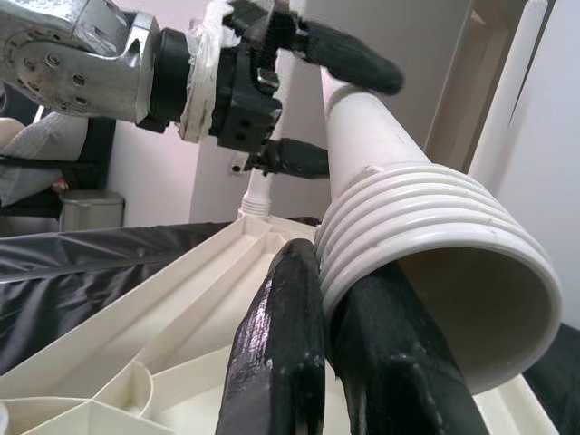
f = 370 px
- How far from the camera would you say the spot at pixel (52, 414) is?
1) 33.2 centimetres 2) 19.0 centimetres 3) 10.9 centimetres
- 2)
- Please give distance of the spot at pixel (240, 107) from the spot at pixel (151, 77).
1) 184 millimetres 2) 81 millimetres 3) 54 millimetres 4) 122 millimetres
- 3)
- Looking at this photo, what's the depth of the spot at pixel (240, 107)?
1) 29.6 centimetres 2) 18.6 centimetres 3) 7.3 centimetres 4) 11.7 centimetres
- 2)
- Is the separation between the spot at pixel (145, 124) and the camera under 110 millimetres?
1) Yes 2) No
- 2)
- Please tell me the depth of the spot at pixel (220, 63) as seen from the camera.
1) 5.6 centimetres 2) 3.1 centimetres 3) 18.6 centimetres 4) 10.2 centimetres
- 3)
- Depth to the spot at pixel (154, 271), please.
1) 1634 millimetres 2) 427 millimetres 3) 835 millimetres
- 2)
